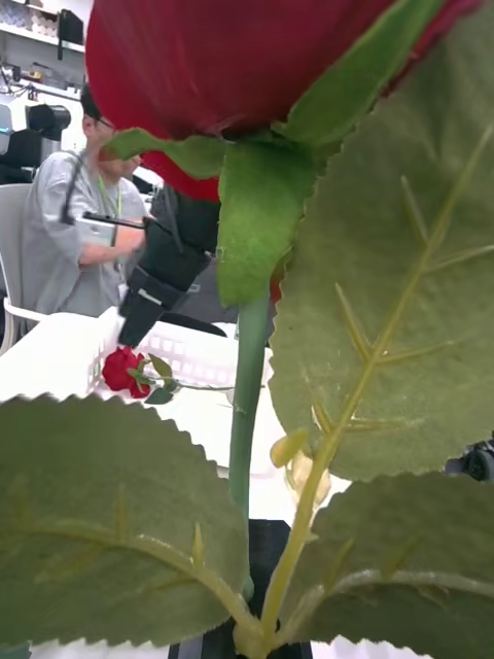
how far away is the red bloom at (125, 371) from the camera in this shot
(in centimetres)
74.7 cm
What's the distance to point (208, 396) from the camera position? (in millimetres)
817 mm
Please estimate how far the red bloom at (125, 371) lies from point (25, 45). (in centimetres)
303.5 cm
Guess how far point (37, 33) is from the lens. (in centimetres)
268.4 cm
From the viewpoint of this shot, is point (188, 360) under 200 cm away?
yes
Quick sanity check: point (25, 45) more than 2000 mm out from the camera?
yes
